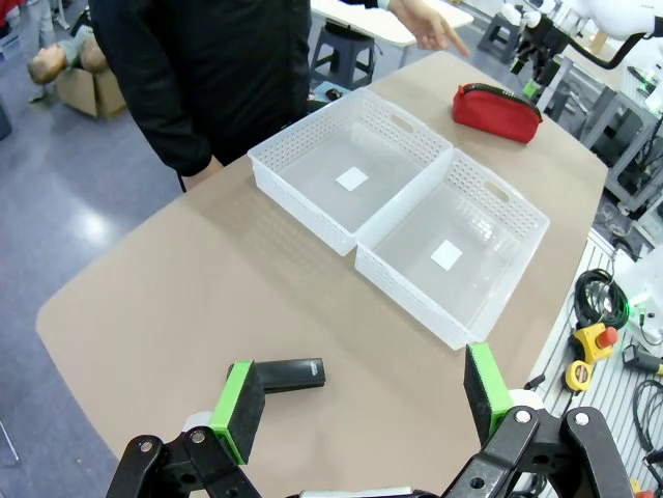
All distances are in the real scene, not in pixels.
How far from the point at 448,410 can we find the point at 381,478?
12.8 cm

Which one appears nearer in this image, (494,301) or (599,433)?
(599,433)

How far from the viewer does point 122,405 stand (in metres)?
0.402

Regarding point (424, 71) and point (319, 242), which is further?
point (424, 71)

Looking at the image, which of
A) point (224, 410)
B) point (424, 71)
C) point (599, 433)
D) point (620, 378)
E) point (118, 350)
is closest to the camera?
point (599, 433)

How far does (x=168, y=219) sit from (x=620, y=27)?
0.844m

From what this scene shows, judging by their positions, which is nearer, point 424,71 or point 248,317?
point 248,317

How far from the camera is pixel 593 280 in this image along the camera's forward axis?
2.513 feet

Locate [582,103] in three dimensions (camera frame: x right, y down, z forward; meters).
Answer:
(2.475, -1.498, 2.932)

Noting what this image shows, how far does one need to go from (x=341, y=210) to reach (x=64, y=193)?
1780 mm

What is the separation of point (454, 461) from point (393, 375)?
146 mm

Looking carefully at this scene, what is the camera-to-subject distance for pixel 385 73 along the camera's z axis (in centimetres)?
222.9

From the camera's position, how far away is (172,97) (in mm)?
525

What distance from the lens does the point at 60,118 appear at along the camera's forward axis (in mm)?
1900

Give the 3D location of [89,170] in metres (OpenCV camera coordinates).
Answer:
(-1.319, -0.457, 1.716)

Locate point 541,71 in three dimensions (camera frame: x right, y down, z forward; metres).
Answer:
(0.420, -0.369, 0.613)

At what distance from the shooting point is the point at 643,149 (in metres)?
2.003

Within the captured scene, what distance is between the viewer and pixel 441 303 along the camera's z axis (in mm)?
543

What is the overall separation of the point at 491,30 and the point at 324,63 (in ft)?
7.379

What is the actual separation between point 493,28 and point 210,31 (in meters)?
3.518

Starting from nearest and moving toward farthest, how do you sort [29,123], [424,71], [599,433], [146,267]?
[599,433] < [146,267] < [424,71] < [29,123]

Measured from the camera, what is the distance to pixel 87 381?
1.334 ft

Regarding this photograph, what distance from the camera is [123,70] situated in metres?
0.452
